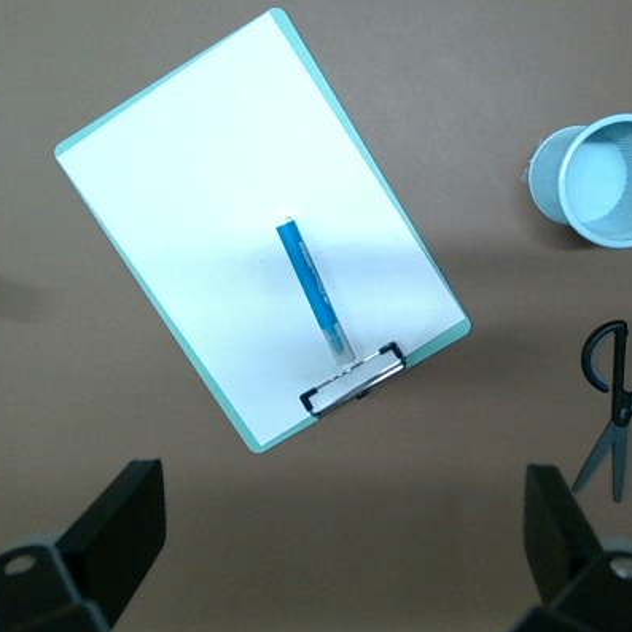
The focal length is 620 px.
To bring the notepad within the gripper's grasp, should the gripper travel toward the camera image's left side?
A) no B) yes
B
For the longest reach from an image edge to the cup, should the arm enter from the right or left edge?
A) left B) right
A
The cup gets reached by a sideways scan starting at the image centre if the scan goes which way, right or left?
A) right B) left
A
